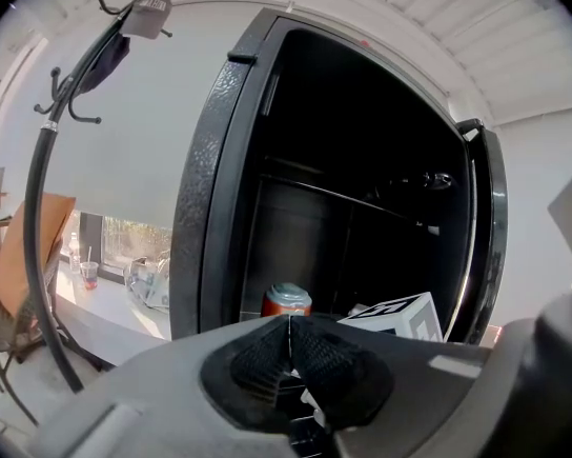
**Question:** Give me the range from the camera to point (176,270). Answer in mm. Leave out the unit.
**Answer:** 81

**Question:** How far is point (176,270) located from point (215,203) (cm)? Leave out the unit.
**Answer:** 4.5

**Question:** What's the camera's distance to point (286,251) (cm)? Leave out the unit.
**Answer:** 42.0

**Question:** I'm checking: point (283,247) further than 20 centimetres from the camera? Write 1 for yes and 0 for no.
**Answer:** 1

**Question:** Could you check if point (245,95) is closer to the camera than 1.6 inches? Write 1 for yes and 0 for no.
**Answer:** 0

